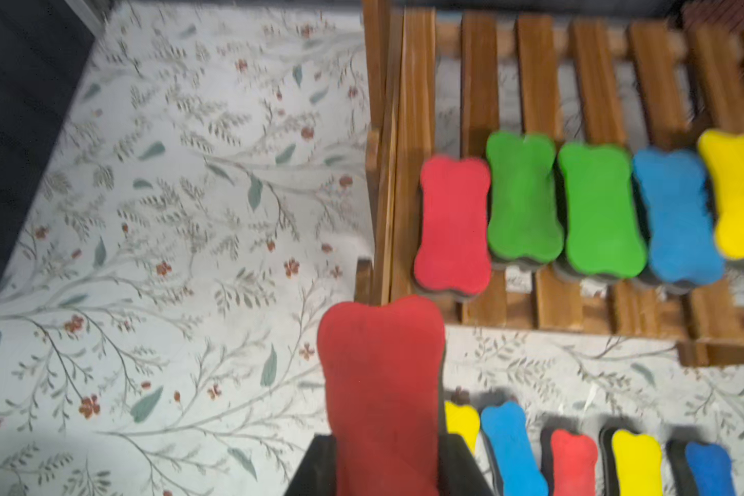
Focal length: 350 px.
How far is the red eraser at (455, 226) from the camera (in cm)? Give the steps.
Actual size ~ 6.8 cm
Opposite edges: (450, 291), (461, 160)
Size in pixels = sqrt((461 - 450)**2 + (291 - 160)**2) = 131 px
Depth = focal length * actual size / size in pixels = 350 * 6.8 / 131 = 18.2 cm
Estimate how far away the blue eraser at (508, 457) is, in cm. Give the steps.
Actual size ~ 3.1 cm
Opposite edges: (495, 461), (532, 450)
Size in pixels = sqrt((532 - 495)**2 + (461 - 450)**2) = 39 px
Depth = focal length * actual size / size in pixels = 350 * 3.1 / 39 = 27.8 cm
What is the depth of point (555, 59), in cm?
23.5
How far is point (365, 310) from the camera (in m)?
0.098
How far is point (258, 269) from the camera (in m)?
0.345
